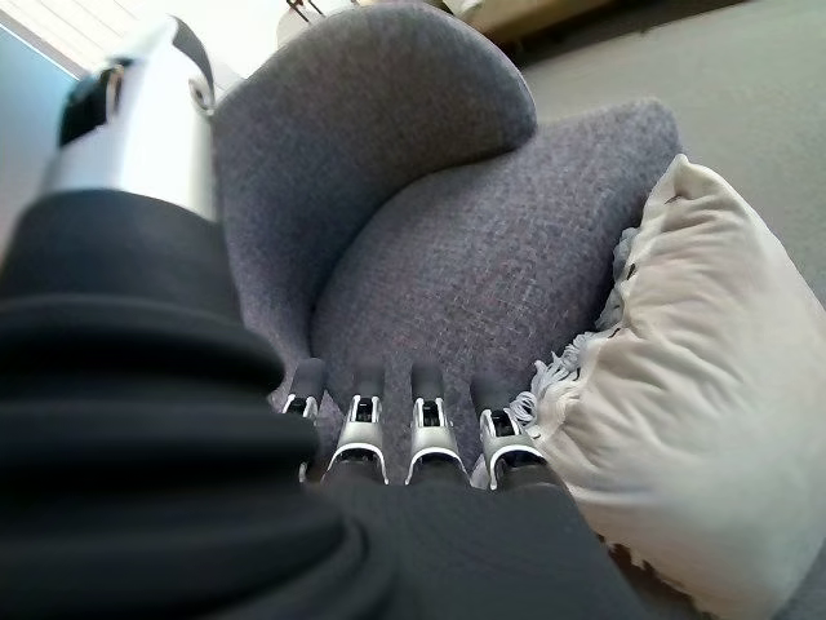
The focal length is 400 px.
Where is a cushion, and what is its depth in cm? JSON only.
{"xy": [687, 448], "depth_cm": 35.4}
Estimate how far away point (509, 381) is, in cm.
44.9
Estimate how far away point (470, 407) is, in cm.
44.9
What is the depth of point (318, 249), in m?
0.943
